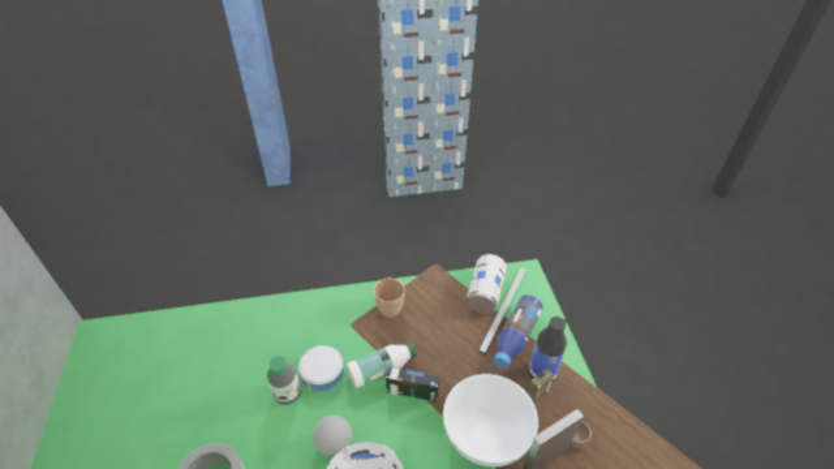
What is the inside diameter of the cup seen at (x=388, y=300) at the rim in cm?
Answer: 6.1
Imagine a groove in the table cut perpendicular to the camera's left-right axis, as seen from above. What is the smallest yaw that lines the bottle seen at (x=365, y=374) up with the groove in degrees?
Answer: 63
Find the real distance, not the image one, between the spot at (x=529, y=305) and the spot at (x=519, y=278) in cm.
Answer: 12.4
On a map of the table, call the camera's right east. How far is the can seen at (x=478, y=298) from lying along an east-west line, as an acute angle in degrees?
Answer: 73
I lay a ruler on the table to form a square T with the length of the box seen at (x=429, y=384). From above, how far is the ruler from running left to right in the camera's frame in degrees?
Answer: 79
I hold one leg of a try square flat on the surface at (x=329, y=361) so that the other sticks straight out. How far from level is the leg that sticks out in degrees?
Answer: 90
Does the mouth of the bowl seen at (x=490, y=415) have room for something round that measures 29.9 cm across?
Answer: no
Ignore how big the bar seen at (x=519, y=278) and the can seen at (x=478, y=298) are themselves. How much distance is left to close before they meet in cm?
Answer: 1.2
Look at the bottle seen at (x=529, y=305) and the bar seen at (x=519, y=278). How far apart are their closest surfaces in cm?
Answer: 1.9
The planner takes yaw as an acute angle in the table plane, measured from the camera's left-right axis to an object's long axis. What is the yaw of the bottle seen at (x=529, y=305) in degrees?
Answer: 61
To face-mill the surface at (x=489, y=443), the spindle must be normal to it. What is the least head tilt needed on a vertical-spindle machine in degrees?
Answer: 0
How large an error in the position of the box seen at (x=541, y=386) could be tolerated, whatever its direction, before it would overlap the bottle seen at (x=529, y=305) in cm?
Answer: 6.1
